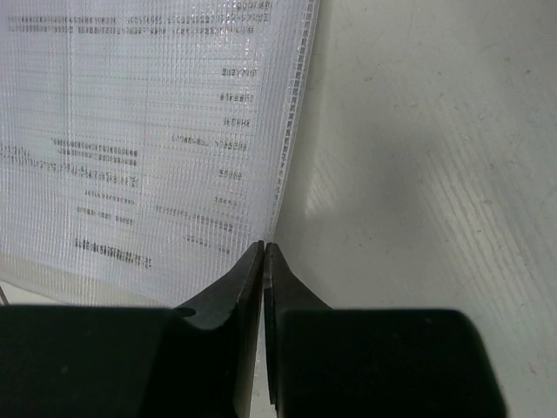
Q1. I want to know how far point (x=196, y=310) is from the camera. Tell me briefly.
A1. 7.9 cm, roughly.

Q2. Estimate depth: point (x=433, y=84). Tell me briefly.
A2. Somewhere near 13.8 cm.

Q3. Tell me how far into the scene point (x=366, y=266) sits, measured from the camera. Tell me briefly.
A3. I'd estimate 15.9 cm.

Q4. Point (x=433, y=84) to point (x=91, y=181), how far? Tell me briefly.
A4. Close to 19.3 cm.

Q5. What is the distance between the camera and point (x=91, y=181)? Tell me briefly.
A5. Depth: 20.7 cm.

